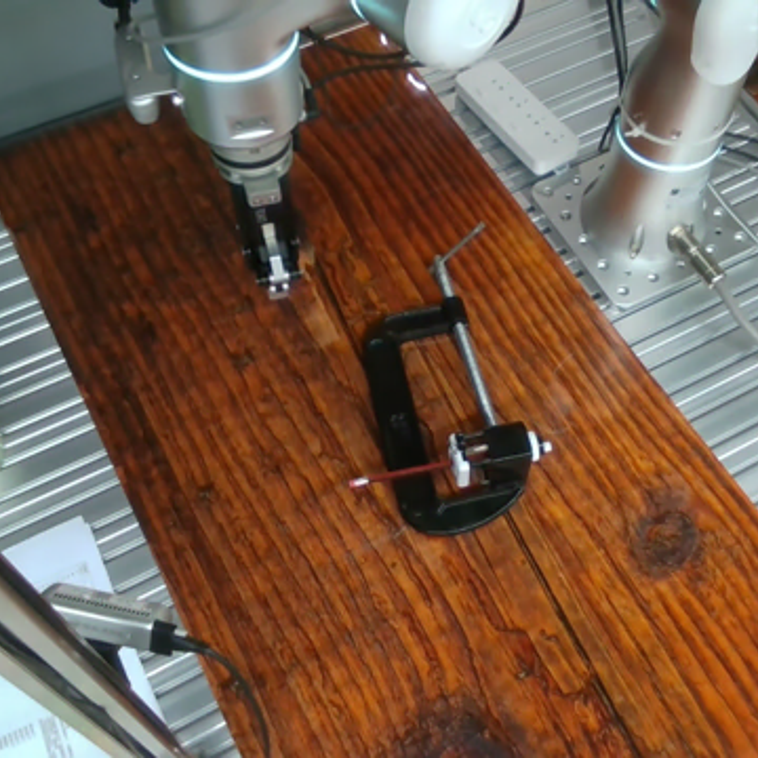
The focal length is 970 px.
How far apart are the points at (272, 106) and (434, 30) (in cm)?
15.6
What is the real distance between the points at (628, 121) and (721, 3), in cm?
21.1
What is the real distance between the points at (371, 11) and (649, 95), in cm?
45.5
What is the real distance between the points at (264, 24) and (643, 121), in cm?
52.7
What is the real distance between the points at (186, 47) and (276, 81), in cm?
7.0
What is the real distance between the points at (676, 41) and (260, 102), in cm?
46.1
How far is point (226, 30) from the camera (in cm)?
66.9
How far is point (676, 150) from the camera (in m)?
1.083
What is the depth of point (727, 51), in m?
0.956
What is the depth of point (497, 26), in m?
0.683
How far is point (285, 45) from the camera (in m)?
0.708
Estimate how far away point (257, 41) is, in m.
0.685
